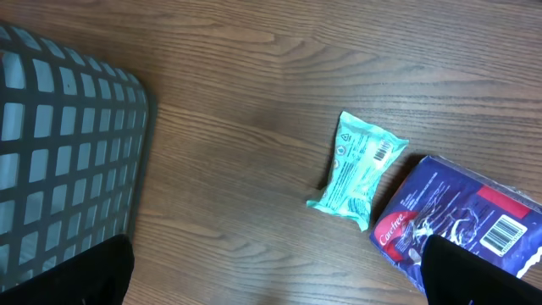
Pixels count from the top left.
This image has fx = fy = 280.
the teal packet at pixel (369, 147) offset from the fingertips along pointing direction: 22.6 centimeters
lateral correction for the purple pack: right
the teal packet L-R distance from jaws: right 11.6 centimeters
